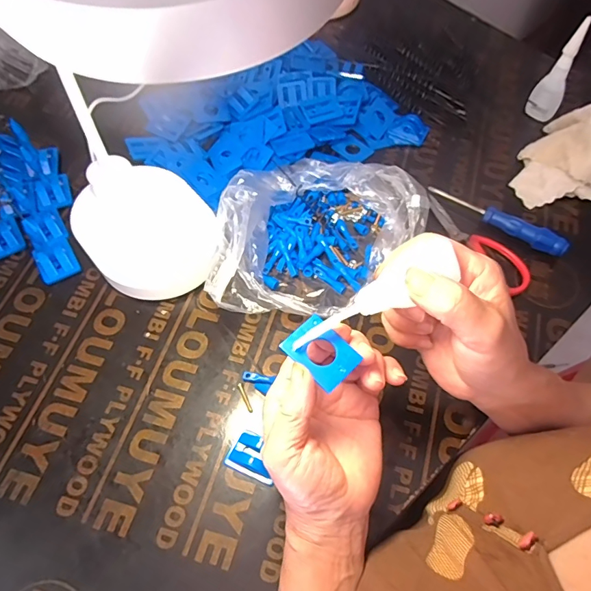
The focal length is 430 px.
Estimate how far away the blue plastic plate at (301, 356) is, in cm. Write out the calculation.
Edge pixels: (295, 329), (346, 378)
True span ≈ 4.2 cm
Span in pixels = √((346 − 295)² + (378 − 329)²) = 71 px
Distance from the camera = focal length × true span ÷ span in pixels = 430 × 4.2 ÷ 71 = 25.4 cm
